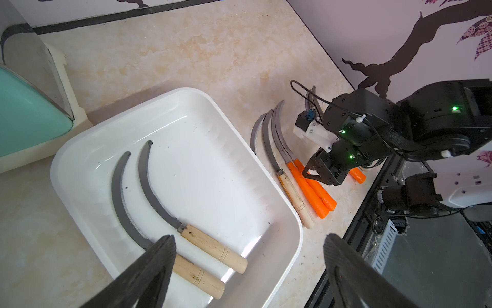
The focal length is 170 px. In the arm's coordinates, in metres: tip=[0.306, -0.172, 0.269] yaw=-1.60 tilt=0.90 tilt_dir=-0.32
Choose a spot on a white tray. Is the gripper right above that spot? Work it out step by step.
White tray: at (212, 183)
Spot straight below the gripper: (201, 227)
Offset right in the image ~ 0.015 m
Offset up in the image ~ 0.076 m
Image right, in the arm's axes = (cos(yaw), sin(yaw)) = (cos(-1.60), sin(-1.60)) = (-0.029, -1.000)
Image up, in the arm's axes = (-sin(yaw), cos(yaw)) = (1.000, -0.029)
Move = offset right * image right + offset up * image up = 0.015 * (-0.029, -1.000) + 0.076 * (1.000, -0.029) = (0.076, -0.017) m
Target = tip + move = (0.306, -0.172) + (0.076, -0.017) = (0.382, -0.189) m
Length of the move = sqrt(0.076**2 + (-0.017)**2) = 0.078 m
Lined up (within 0.02 m)? 0.078 >= 0.02, so no
